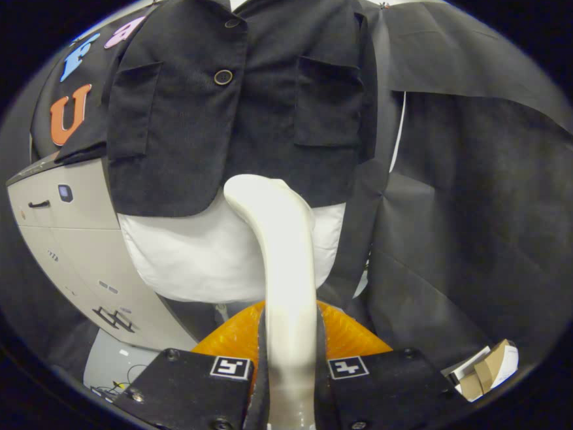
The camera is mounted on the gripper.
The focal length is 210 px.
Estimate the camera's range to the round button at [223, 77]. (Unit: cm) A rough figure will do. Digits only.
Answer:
20
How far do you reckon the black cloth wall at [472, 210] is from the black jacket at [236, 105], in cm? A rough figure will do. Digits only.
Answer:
69
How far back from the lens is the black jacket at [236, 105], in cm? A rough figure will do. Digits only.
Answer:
23
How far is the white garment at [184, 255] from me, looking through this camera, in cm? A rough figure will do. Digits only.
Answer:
30
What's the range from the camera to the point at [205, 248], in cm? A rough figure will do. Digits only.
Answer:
31
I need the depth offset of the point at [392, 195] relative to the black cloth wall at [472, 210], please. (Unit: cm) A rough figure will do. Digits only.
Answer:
35
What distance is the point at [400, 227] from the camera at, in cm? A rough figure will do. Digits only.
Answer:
79
